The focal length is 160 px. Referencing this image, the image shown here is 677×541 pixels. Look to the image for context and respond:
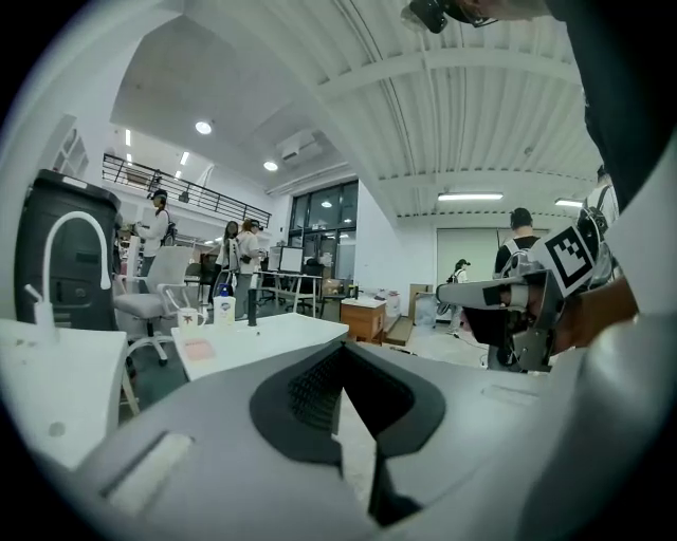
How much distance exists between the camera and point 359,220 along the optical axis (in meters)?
4.875

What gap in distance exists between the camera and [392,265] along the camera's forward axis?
170.48 inches

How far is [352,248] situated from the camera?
5.379 meters

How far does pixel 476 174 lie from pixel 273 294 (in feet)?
16.059

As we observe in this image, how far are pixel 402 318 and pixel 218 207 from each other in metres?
6.887

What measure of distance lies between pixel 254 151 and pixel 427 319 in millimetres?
7597

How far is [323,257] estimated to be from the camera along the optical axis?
18.863 ft

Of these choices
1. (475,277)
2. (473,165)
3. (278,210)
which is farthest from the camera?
(278,210)

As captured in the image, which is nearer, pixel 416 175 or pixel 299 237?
pixel 416 175

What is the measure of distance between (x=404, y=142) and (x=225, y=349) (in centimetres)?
261.3

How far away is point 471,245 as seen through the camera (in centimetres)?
350.6

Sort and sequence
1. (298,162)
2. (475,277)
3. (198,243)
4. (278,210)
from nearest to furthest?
(475,277)
(198,243)
(298,162)
(278,210)

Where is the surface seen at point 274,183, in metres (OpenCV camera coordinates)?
(-2.929, -3.756, 6.296)

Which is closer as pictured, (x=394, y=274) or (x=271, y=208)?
(x=394, y=274)

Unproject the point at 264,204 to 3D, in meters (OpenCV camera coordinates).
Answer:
(-3.335, -2.808, 6.388)

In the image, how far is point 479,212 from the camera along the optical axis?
3.342 m

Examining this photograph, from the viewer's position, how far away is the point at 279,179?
6148 millimetres

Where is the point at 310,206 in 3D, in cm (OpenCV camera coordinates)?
(-125.7, -255.2, 631.1)

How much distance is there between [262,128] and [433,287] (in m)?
6.787

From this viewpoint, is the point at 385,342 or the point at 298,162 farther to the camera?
the point at 298,162

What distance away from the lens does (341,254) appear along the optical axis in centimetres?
556.9

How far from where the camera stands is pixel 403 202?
344.0cm

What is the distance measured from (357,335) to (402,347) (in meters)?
1.088
